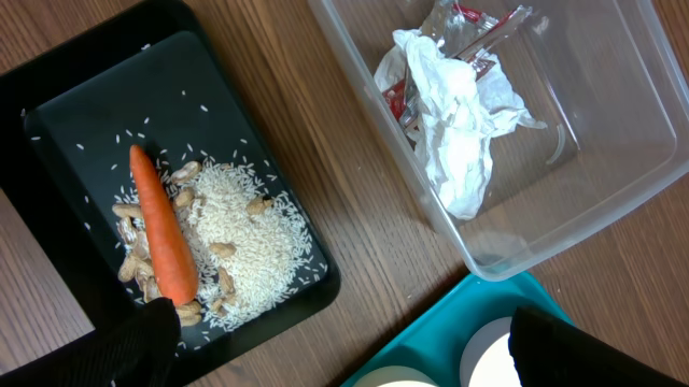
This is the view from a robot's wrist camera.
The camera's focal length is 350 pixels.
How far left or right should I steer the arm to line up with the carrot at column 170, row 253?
140 mm left.

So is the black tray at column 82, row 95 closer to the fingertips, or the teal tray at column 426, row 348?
The teal tray.

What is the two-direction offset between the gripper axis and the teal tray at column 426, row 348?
77 mm right / 203 mm down.

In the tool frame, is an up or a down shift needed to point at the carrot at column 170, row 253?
Down.

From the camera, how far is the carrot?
Around 279 mm.

